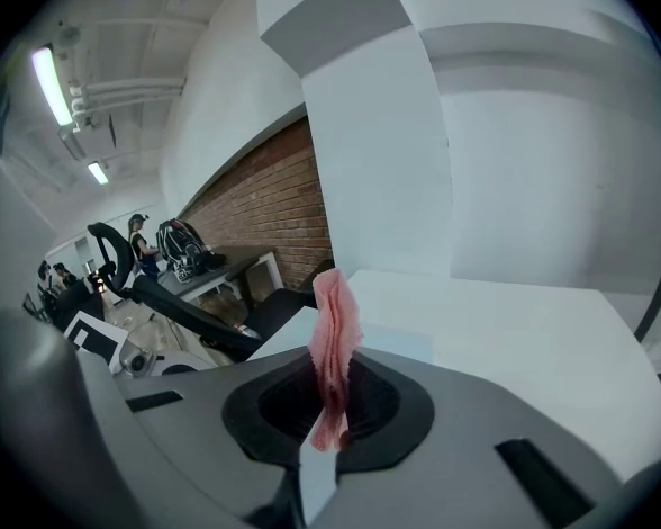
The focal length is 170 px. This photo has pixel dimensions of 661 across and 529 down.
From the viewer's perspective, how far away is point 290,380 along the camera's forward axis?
0.238ft

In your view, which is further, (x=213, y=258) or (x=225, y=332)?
(x=213, y=258)

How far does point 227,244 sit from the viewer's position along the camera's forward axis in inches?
69.77

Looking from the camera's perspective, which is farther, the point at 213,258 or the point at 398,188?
the point at 213,258

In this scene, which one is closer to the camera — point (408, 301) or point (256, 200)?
point (408, 301)

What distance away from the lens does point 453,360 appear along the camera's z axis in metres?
0.219

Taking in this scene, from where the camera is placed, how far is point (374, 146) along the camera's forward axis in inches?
15.87

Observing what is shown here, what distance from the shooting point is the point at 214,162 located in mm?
1050

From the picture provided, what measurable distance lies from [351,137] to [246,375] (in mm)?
568

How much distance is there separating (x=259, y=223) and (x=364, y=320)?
1.146 meters

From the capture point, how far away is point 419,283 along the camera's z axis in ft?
1.459

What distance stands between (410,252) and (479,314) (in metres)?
0.252

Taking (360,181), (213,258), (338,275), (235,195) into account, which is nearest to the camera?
(338,275)

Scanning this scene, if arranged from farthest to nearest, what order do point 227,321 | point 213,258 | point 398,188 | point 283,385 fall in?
point 227,321 → point 213,258 → point 398,188 → point 283,385

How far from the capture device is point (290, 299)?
1.042 metres

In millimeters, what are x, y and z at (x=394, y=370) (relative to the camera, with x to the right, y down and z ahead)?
(30, 52, 72)

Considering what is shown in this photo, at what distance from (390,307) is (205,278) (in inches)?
39.26

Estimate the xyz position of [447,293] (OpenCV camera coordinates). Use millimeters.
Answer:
(301, 76, 377)

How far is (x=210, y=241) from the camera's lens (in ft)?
6.999

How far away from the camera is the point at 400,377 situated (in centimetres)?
6.6

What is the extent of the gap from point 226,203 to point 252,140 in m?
0.893

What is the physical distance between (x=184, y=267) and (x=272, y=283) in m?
0.643

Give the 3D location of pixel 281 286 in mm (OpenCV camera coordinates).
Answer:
(-393, 176, 1338)
